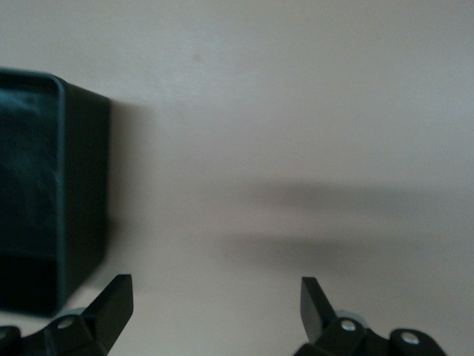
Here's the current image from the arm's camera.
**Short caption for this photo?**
Dark open container on a pale surface

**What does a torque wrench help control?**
How tightly a bolt is turned

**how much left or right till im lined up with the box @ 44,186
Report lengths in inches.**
9.1 inches to the left

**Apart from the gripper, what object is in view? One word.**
Container

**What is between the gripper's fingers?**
Nothing, just empty space

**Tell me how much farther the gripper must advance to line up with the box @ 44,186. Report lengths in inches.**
Roughly 7.8 inches

